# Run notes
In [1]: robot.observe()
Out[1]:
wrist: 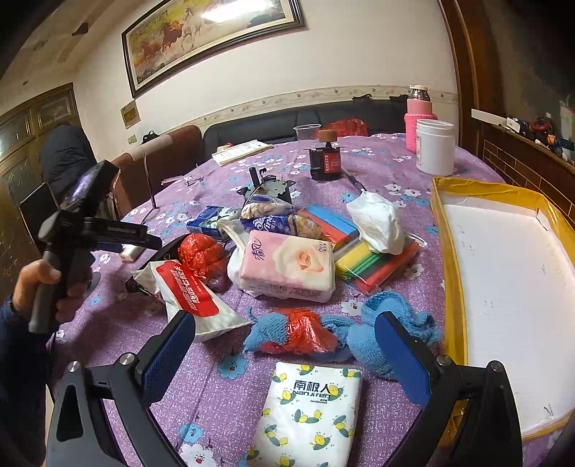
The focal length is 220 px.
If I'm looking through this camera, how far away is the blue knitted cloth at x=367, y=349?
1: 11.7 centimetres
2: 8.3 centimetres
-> 1: 11.7 centimetres
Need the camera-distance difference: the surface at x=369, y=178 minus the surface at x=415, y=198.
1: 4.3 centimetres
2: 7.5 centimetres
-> 2: 7.5 centimetres
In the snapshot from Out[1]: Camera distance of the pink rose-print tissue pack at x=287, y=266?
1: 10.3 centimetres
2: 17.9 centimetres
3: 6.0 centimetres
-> 2: 17.9 centimetres
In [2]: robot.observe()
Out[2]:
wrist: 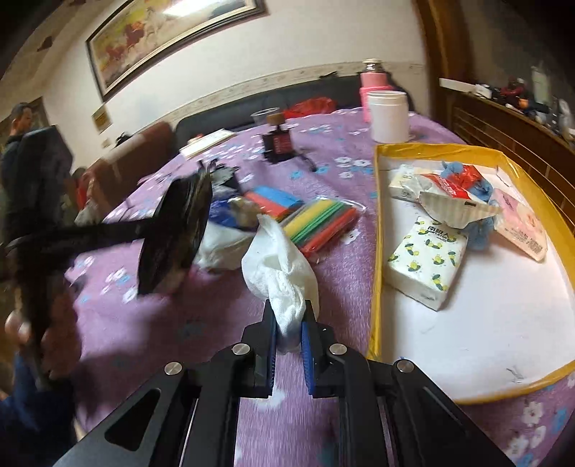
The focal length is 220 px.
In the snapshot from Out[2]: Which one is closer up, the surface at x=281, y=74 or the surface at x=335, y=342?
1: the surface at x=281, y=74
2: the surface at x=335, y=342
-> 2: the surface at x=335, y=342
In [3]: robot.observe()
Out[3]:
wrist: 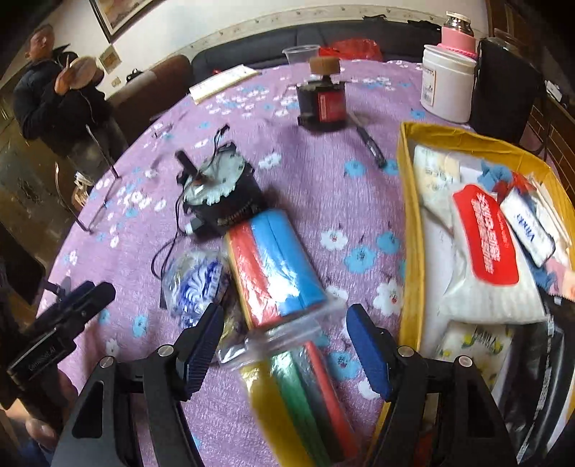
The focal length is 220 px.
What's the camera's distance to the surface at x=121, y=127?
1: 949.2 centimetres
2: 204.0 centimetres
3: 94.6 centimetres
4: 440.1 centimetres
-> 3: 94.6 centimetres
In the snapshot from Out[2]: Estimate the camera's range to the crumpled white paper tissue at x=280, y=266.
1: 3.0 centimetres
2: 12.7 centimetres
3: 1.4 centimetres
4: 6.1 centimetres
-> 2: 12.7 centimetres
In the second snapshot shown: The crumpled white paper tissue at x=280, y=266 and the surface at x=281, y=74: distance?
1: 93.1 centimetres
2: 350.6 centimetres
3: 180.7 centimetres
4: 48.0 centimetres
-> 3: 180.7 centimetres
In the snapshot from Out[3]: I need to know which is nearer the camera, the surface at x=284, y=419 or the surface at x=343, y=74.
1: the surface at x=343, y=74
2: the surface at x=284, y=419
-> 2: the surface at x=284, y=419
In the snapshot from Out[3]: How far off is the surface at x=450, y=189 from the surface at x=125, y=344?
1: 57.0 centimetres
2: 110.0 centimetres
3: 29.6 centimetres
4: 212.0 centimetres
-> 3: 29.6 centimetres
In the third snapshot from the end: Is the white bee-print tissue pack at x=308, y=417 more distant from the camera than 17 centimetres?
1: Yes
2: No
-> 2: No
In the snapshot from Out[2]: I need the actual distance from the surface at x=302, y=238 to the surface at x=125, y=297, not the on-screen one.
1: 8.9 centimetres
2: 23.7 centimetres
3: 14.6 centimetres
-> 2: 23.7 centimetres
